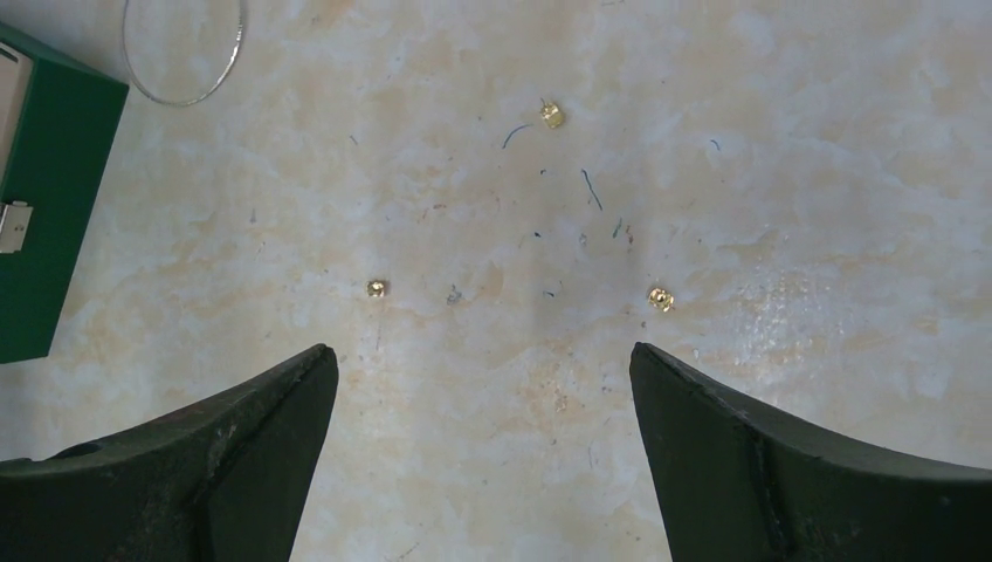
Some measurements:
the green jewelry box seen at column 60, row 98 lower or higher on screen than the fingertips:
Higher.
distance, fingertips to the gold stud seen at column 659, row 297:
15 centimeters.
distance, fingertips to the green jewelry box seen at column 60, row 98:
37 centimeters.
